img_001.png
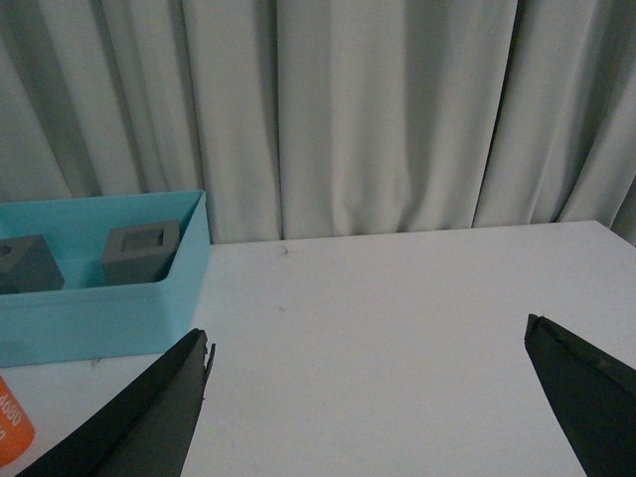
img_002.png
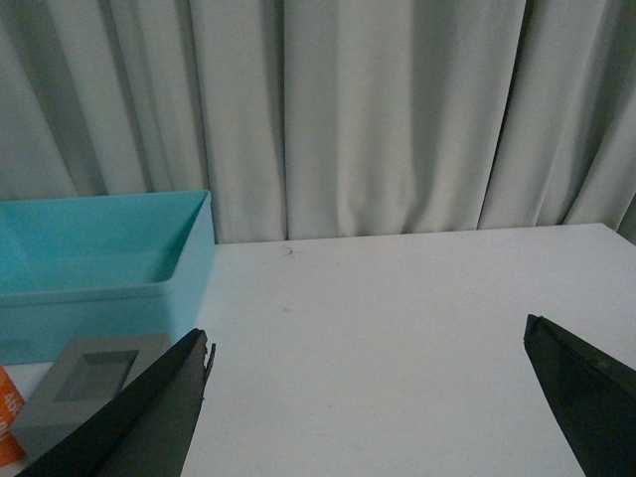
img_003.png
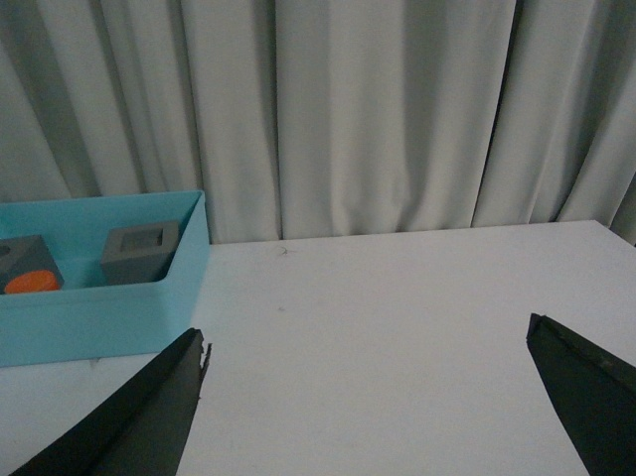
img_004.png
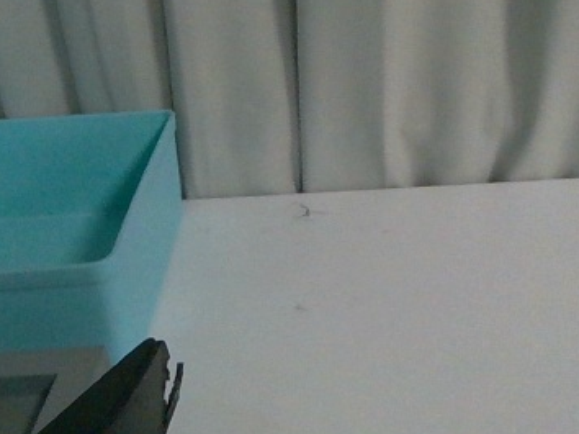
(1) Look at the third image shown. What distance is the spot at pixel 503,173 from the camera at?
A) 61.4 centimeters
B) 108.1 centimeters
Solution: A
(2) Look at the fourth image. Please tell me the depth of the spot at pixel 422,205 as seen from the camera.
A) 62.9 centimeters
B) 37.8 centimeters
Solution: A
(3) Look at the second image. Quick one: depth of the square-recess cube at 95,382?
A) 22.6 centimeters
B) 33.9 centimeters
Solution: B
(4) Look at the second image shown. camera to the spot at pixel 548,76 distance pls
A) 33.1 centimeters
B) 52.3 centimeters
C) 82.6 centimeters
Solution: B
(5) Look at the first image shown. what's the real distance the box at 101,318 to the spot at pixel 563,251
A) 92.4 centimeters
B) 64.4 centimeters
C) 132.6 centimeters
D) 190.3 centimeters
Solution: B
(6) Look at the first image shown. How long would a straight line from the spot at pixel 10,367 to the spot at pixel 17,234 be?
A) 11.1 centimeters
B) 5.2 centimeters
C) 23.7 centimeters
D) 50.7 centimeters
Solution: C
